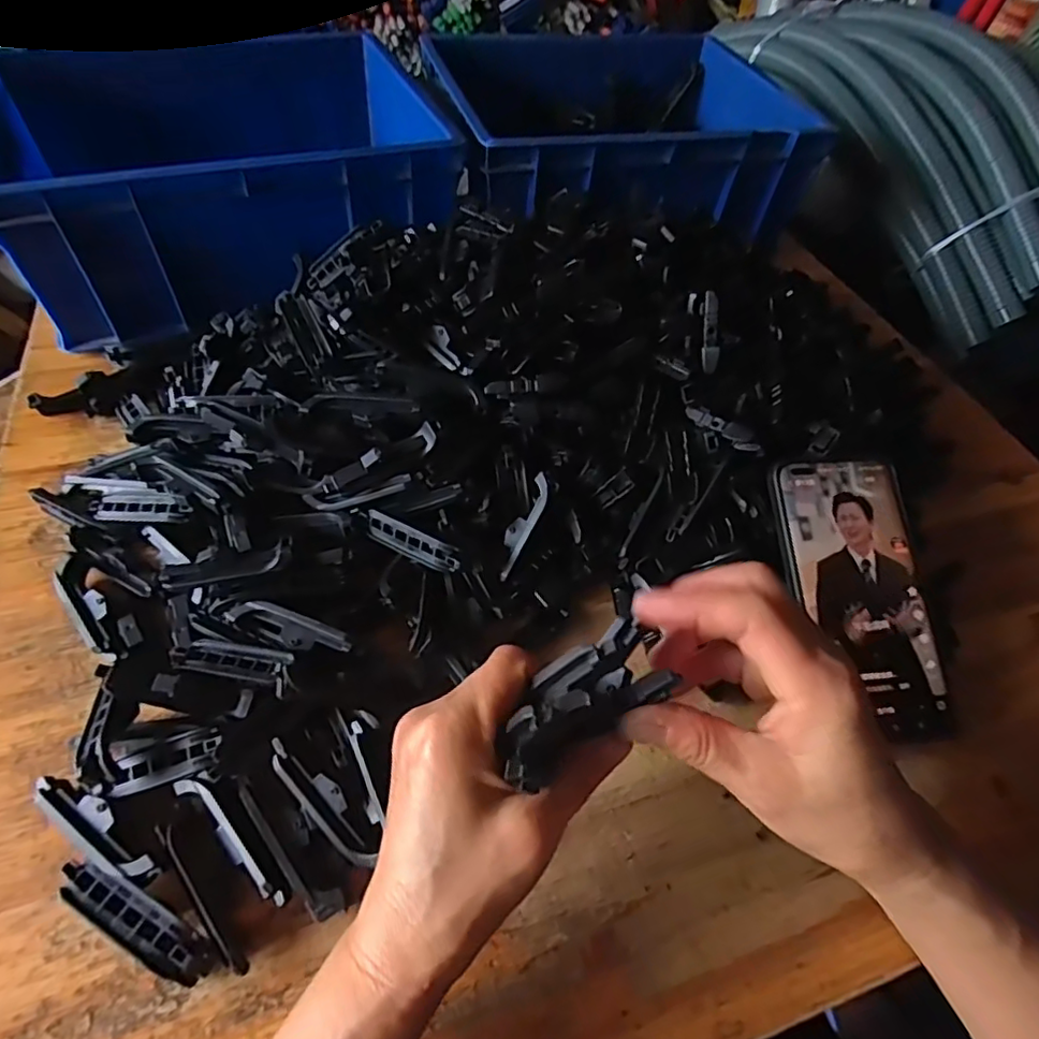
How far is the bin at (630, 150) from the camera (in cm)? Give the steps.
Opposite edges: (434, 85), (833, 135)
Real size ~ 39.6 cm
Apparent size = sqrt((833 - 434)**2 + (135 - 85)**2) = 402 px
Focal length ~ 610 px
Depth = focal length * real size / apparent size = 610 * 39.6 / 402 = 60.1 cm
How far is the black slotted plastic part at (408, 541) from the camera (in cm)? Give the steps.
Opposite edges: (367, 521), (460, 566)
Real size ~ 6.0 cm
Apparent size = sqrt((460 - 367)**2 + (566 - 521)**2) = 103 px
Depth = focal length * real size / apparent size = 610 * 6.0 / 103 = 35.5 cm
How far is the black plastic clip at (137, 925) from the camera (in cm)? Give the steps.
Opposite edges: (63, 867), (206, 975)
Real size ~ 7.5 cm
Apparent size = sqrt((206 - 63)**2 + (975 - 867)**2) = 179 px
Depth = focal length * real size / apparent size = 610 * 7.5 / 179 = 25.6 cm
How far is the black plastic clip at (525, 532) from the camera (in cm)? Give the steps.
Opposite edges: (549, 483), (500, 576)
Real size ~ 6.4 cm
Apparent size = sqrt((549 - 500)**2 + (576 - 483)**2) = 105 px
Depth = focal length * real size / apparent size = 610 * 6.4 / 105 = 37.2 cm
